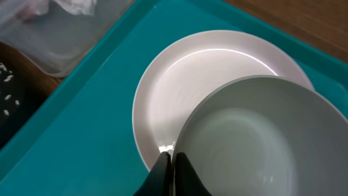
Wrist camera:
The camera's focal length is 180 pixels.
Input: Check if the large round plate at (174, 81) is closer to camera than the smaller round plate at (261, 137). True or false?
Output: false
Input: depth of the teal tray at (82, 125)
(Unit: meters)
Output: 0.205 m
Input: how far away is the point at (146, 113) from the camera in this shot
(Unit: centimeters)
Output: 19.1 cm
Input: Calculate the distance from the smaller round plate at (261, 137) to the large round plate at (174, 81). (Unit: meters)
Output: 0.108 m
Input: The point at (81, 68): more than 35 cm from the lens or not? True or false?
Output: false
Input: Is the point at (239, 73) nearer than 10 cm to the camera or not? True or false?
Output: false
